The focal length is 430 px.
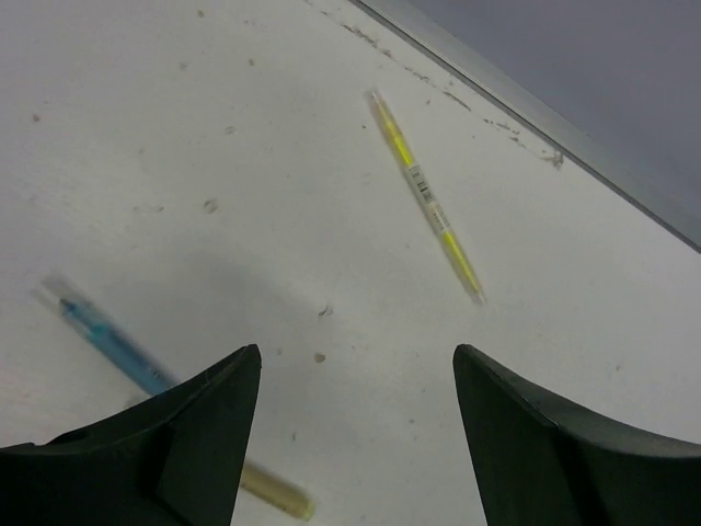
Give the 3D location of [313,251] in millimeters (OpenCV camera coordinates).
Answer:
(-27, -11, 260)

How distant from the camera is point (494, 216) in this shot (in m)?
0.29

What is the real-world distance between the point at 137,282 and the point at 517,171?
25.3 cm

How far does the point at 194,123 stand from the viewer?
24.5 cm

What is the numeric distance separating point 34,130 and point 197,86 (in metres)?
0.09

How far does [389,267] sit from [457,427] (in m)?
0.11

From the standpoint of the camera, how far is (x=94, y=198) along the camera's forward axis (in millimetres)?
229

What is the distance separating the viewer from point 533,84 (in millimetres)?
295

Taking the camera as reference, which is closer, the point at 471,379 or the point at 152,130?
the point at 471,379

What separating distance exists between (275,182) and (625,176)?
0.882 ft

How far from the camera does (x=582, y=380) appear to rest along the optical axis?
1.004ft

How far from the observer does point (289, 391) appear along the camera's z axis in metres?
0.25

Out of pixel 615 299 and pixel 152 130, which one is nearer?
pixel 152 130

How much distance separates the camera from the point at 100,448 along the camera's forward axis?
6.2 cm

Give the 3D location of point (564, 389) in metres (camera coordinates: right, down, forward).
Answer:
(0.145, 0.084, 0.302)

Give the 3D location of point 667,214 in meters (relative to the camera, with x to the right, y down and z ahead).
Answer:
(0.248, -0.045, 0.343)

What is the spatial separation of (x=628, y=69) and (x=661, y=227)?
14.3 cm

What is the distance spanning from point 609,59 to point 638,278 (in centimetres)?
16.3

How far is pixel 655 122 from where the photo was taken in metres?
0.28

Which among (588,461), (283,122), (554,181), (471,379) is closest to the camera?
(588,461)

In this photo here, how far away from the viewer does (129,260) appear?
9.14 inches

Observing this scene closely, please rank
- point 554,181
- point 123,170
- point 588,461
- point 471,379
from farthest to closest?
point 554,181
point 123,170
point 471,379
point 588,461

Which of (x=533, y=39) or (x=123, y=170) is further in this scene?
(x=533, y=39)
